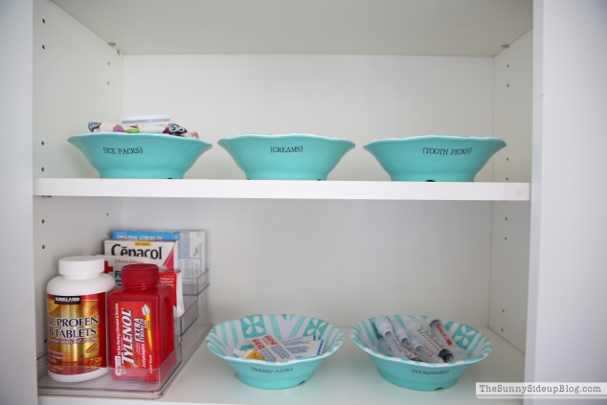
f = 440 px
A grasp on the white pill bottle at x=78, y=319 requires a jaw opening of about 0.069 m.
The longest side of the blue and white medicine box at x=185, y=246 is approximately 0.150 m.
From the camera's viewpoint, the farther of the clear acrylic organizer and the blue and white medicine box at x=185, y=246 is the blue and white medicine box.
